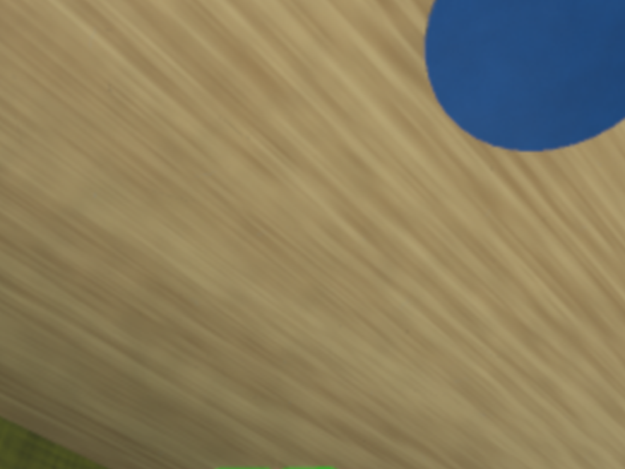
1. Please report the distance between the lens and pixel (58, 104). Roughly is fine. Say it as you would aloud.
Twenty-eight centimetres
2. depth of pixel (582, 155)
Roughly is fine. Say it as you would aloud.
Thirty centimetres
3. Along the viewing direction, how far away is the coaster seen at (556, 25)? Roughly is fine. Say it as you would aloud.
Twenty-five centimetres
